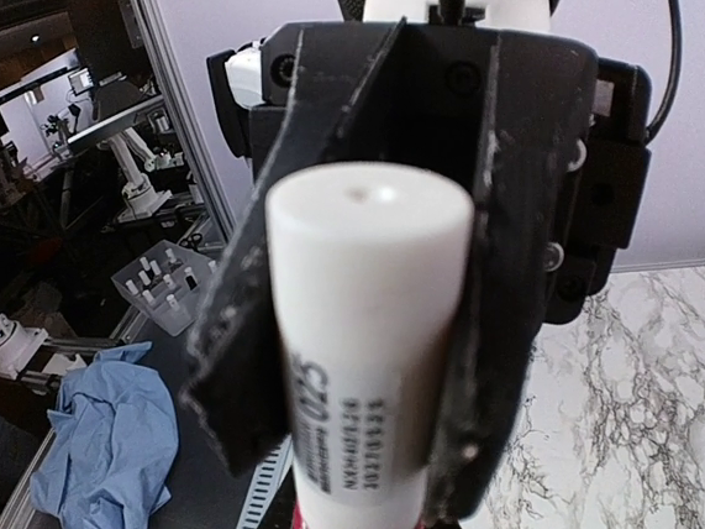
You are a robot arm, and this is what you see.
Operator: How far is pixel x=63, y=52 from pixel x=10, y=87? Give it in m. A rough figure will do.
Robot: 1.3 m
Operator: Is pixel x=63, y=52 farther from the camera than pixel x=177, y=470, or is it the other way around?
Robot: pixel x=63, y=52
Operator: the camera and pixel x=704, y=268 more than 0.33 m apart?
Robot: yes
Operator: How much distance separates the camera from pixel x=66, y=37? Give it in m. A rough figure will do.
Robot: 3.7 m
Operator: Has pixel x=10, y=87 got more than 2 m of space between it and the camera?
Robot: yes
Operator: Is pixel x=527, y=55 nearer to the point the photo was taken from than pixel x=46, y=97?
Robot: yes
